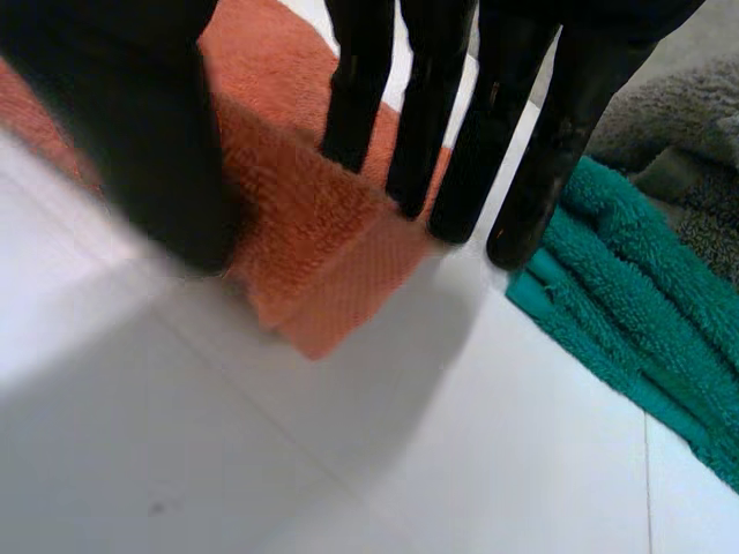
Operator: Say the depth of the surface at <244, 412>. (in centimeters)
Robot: Roughly 11.1 cm.
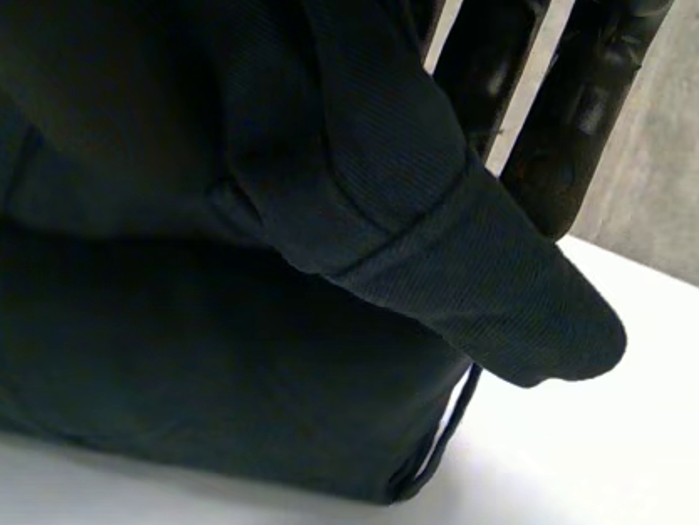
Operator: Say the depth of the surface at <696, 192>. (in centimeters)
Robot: Roughly 53.3 cm.
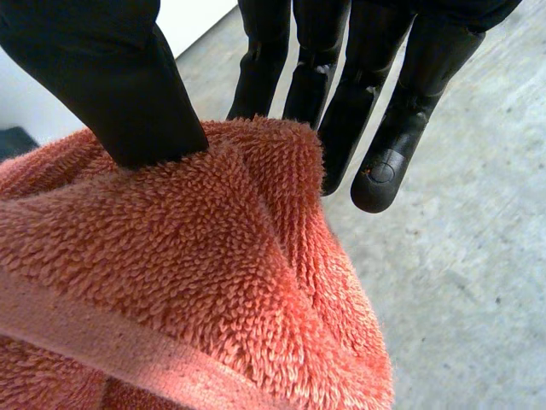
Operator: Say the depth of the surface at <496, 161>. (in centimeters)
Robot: Roughly 66.7 cm.
